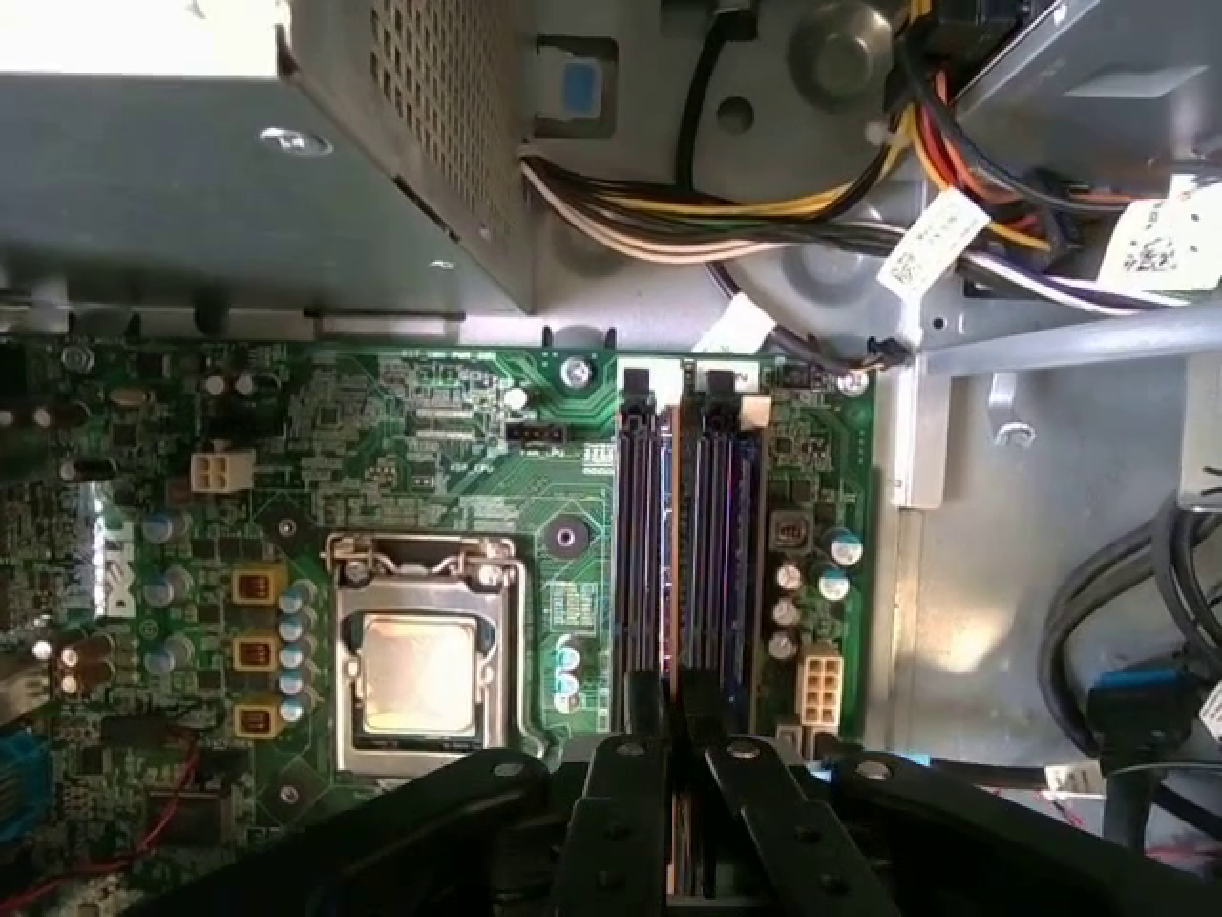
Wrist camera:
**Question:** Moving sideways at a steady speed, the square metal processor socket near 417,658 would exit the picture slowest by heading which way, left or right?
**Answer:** right

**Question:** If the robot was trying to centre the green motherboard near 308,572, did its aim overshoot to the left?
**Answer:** no

